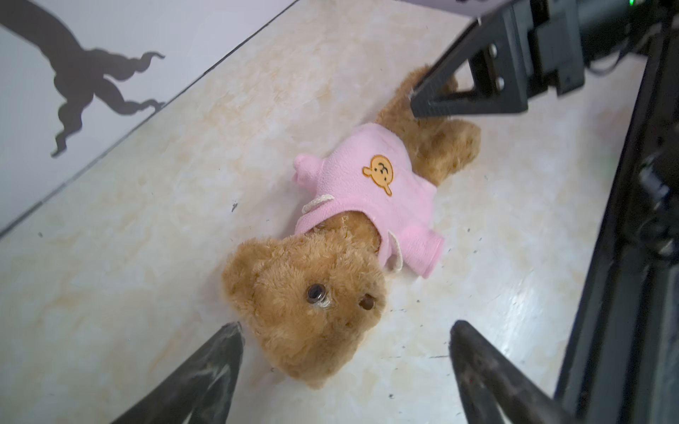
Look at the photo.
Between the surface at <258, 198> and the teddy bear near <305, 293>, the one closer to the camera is the teddy bear near <305, 293>.
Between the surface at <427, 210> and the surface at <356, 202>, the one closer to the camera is the surface at <356, 202>.
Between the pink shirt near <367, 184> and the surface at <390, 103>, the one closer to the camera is the pink shirt near <367, 184>.
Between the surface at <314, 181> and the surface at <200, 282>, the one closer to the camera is the surface at <314, 181>.
